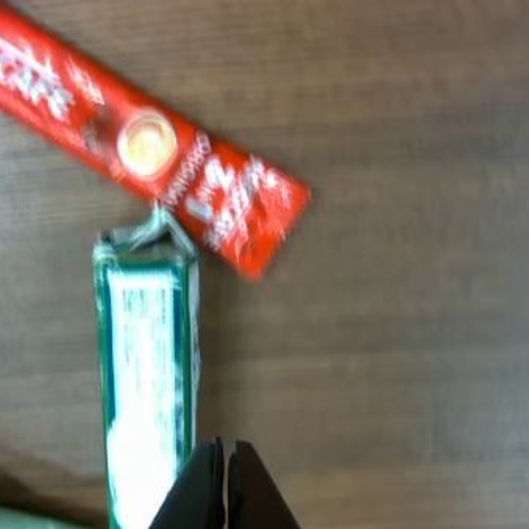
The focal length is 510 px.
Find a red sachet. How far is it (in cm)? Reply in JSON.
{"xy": [234, 202], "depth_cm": 15.9}
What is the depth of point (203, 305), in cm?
17.7
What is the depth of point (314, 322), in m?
0.178
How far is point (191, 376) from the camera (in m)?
0.152
